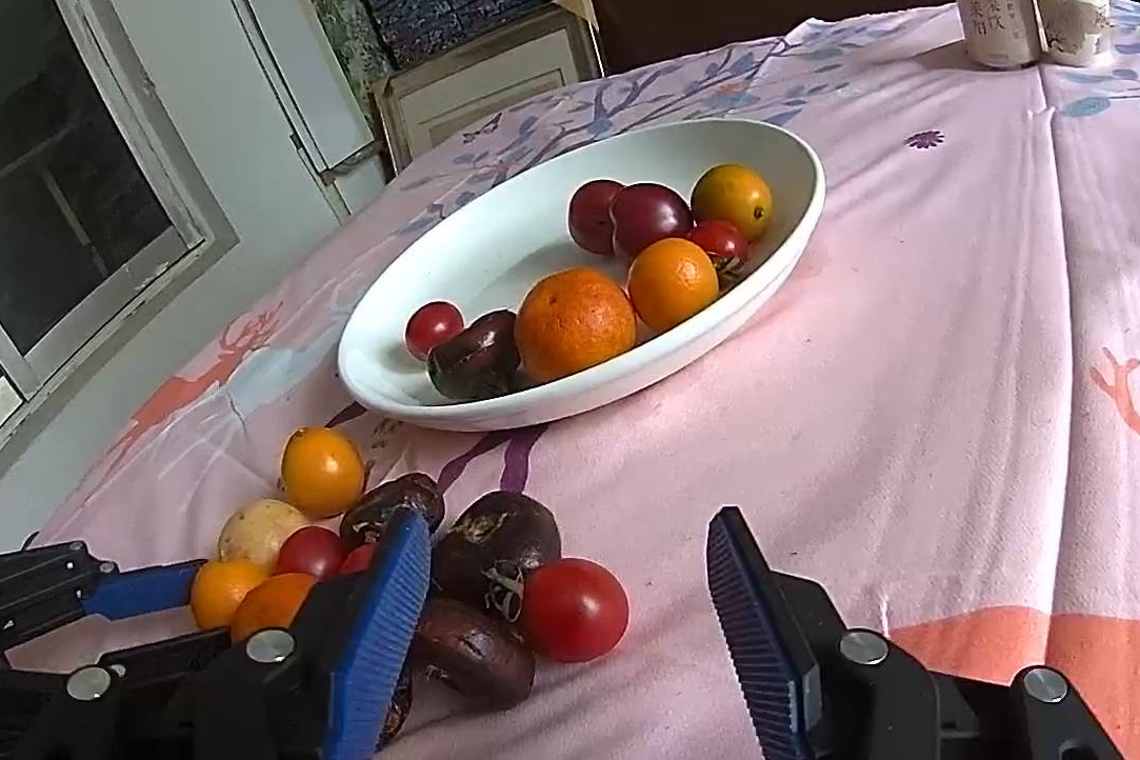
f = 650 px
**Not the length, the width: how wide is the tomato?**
2.8cm.

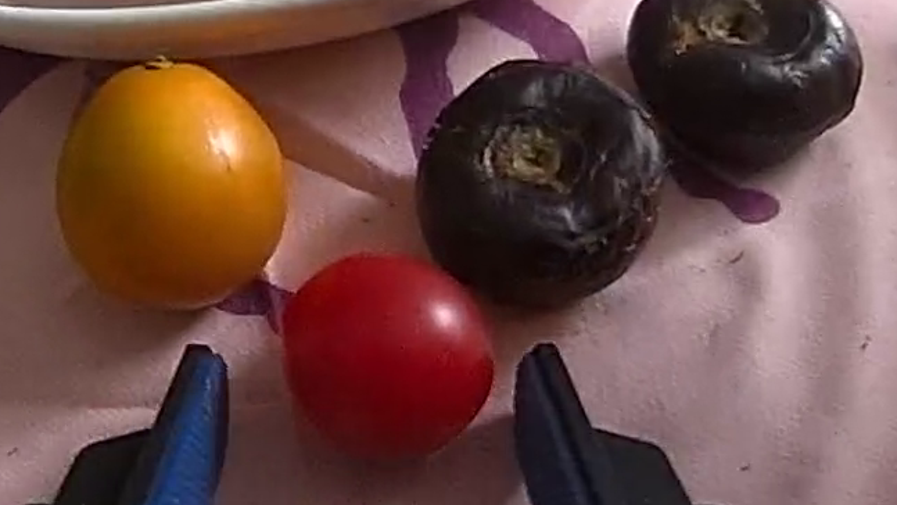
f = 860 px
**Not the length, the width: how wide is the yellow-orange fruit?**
3.6cm.

